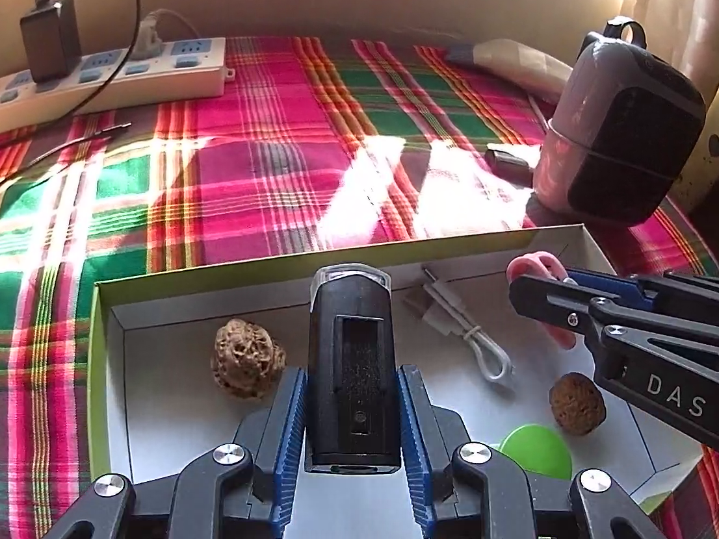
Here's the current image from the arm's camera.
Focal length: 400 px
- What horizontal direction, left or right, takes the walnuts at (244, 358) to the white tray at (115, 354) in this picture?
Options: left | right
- left
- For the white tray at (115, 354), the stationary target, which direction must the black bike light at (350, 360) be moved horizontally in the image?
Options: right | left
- left
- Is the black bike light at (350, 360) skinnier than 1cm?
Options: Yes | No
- No
